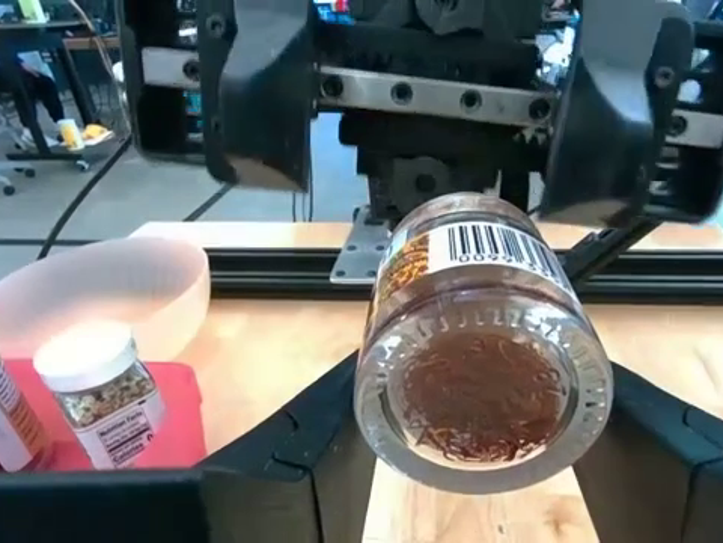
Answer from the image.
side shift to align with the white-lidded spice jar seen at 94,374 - 0.171 meters to the left
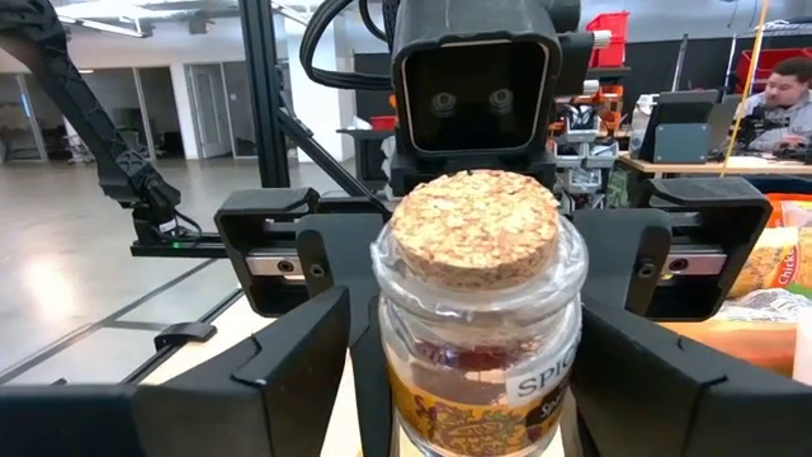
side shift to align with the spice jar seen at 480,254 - 0.001 meters to the right
